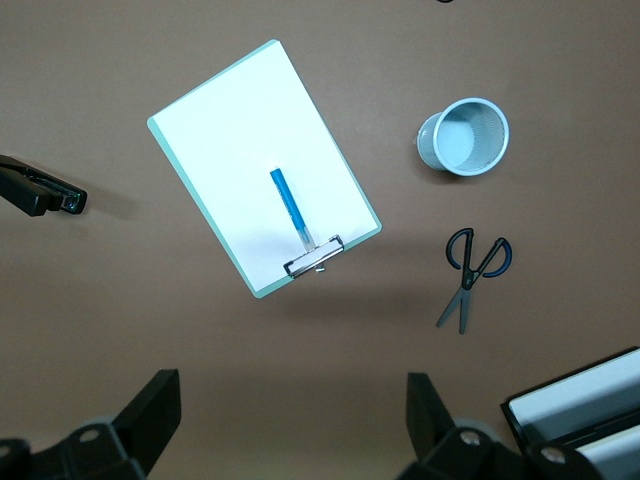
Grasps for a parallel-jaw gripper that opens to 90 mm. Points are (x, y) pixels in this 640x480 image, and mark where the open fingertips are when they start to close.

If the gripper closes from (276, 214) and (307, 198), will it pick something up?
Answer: Yes

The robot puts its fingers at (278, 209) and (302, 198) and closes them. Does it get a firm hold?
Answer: Yes

